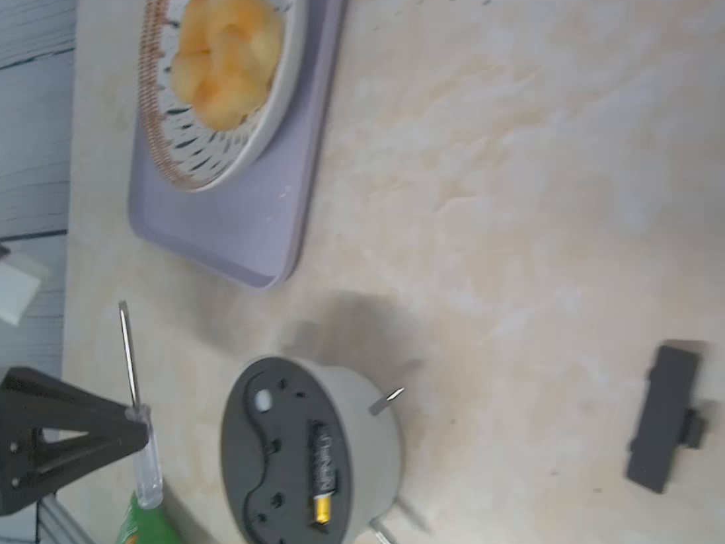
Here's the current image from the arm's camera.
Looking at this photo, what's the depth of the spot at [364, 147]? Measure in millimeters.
297mm.
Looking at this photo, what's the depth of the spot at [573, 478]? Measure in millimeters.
187mm.
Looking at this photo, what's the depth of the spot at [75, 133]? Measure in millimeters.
657mm.
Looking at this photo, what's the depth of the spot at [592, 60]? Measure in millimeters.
203mm.
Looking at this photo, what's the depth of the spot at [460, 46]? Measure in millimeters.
253mm.
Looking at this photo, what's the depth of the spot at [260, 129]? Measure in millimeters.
302mm.
